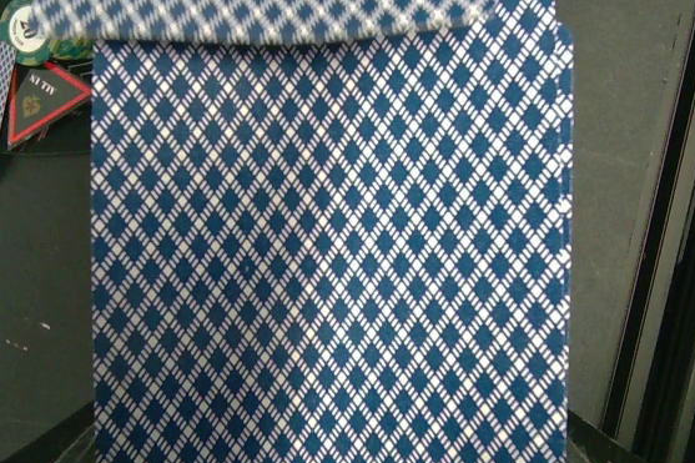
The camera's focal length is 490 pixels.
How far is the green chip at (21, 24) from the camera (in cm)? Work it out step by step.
Physical size ~ 4.0 cm
Edge pixels: (11, 1), (39, 64)
Size in pixels = sqrt((39 - 11)**2 + (64 - 1)**2) = 69 px
Distance from the camera = focal length * physical size / size in pixels = 490 * 4.0 / 69 = 28.4 cm
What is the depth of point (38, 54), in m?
0.271
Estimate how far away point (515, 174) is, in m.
0.066
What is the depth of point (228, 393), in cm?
6.7
